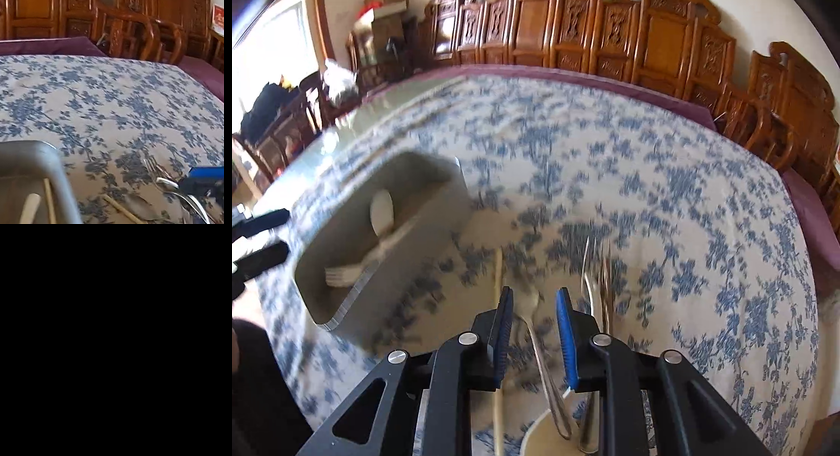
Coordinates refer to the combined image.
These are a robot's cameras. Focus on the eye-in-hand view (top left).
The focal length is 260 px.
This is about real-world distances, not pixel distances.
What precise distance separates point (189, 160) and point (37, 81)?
344 millimetres

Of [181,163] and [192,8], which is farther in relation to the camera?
[192,8]

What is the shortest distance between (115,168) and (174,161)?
4.33 inches

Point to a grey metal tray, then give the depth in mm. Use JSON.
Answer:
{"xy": [1, 154], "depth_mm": 262}

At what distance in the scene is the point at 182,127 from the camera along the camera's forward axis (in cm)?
50.8

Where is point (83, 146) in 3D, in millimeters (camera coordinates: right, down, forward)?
(-42, 50, 375)

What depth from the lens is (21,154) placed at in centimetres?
27.3

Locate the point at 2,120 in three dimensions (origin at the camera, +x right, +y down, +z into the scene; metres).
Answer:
(-0.174, 0.009, 0.388)

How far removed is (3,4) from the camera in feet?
3.77

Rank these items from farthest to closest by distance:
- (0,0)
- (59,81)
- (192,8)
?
(192,8), (0,0), (59,81)

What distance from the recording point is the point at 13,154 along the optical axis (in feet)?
0.88

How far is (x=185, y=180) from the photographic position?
0.25 meters

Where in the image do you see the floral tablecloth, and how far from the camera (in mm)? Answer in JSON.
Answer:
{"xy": [43, 107], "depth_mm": 448}

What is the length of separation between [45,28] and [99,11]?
29.6 cm

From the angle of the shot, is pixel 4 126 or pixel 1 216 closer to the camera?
pixel 1 216

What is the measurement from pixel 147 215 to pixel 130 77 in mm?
435

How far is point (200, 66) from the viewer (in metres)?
1.41

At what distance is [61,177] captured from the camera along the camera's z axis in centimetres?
25.5

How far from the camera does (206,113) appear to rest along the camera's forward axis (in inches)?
23.97
